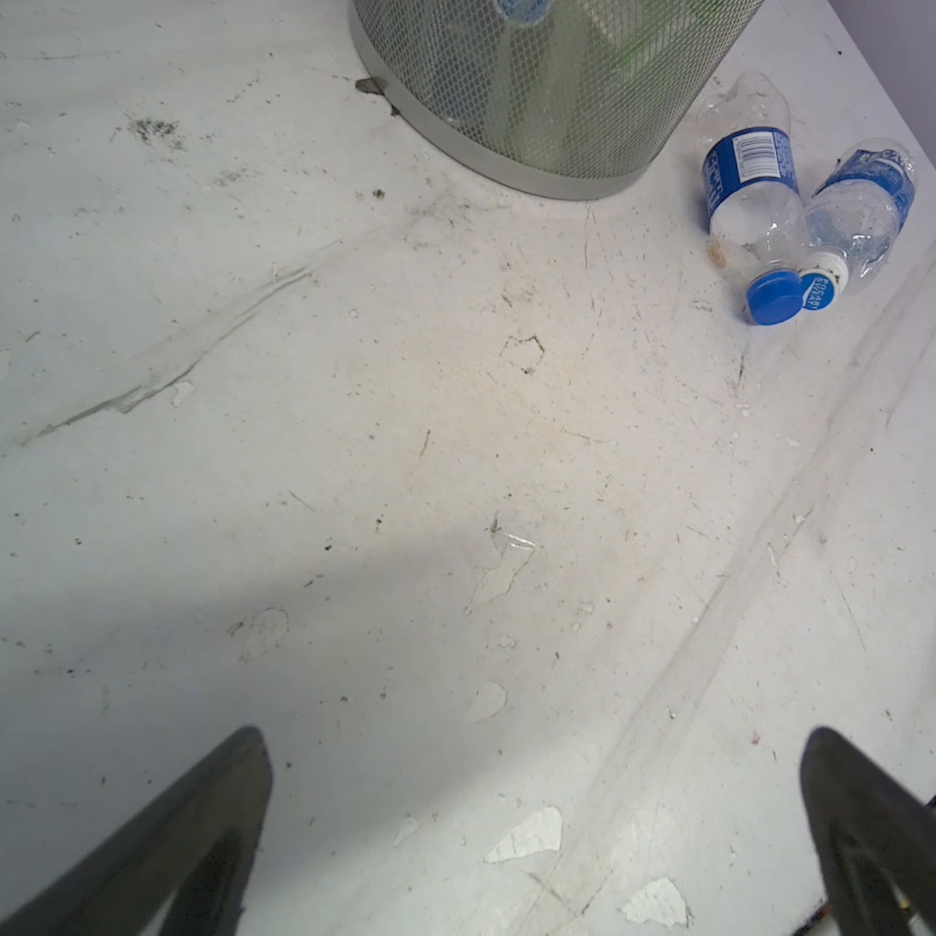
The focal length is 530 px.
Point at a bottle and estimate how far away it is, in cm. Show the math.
Position in the image: (743, 122)
Endpoints: (708, 203), (798, 194)
Span in pixels = sqrt((798 - 708)**2 + (203 - 194)**2) = 90 px
True span ~ 5.4 cm
Distance = focal length * true span / span in pixels = 530 * 5.4 / 90 = 31.8 cm
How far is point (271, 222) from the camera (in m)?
0.25
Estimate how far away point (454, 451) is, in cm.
23.7
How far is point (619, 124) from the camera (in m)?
0.28
